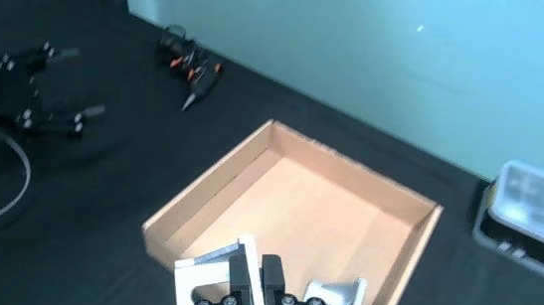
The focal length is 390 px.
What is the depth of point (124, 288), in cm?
33.6
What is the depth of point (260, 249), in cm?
37.1
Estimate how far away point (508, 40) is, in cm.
60.6
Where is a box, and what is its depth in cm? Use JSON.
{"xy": [341, 224], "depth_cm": 39.9}
